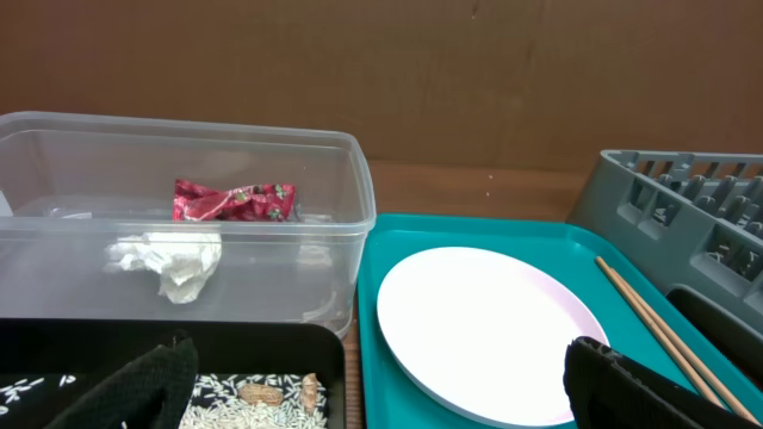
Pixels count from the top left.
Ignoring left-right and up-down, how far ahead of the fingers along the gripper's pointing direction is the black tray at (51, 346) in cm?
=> About 10.7 centimeters.
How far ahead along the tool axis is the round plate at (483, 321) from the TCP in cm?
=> About 18.8 centimeters.
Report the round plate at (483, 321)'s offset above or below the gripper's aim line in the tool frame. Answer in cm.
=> Down by 15.5 centimeters.
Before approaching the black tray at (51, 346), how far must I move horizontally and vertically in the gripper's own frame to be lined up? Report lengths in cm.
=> Left by 20.5 centimeters, down by 10.6 centimeters.
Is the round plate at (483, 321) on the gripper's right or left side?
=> Right.
